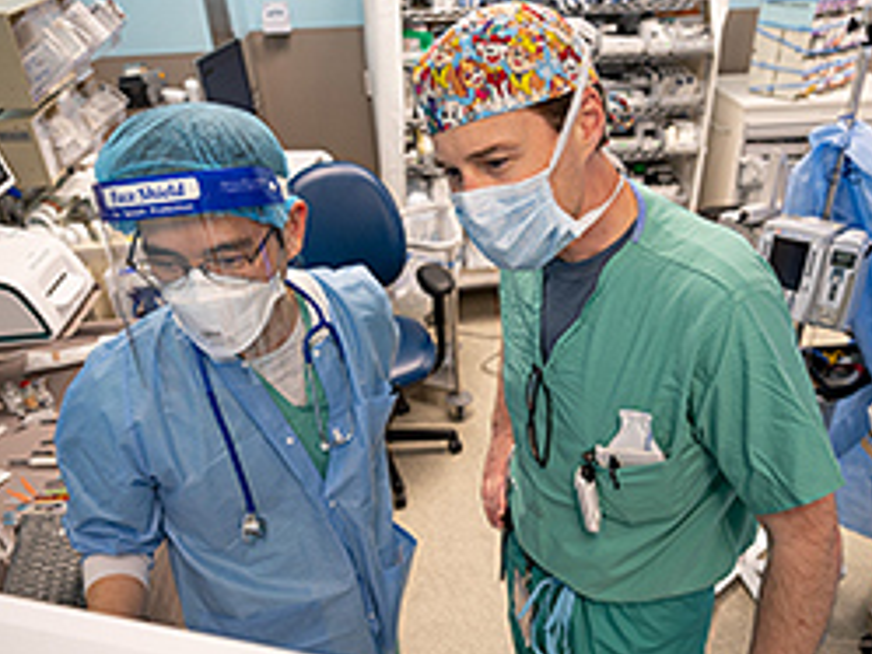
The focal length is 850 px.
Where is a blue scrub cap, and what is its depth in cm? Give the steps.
Location: (197, 152)
Edge pixels: (103, 148), (285, 169)
Span in pixels = sqrt((285 - 103)^2 + (169 - 148)^2) = 183 px
Physical span ≈ 22.5 cm
Depth = focal length * physical span / span in pixels = 850 * 22.5 / 183 = 104.5 cm
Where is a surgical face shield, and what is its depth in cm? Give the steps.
Location: (204, 250)
Edge pixels: (155, 176), (260, 333)
Span in pixels = sqrt((260 - 155)^2 + (333 - 176)^2) = 189 px
Physical span ≈ 23.5 cm
Depth = focal length * physical span / span in pixels = 850 * 23.5 / 189 = 105.7 cm
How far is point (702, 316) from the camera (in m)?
0.997
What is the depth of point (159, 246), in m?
1.057
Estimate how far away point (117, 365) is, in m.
1.099
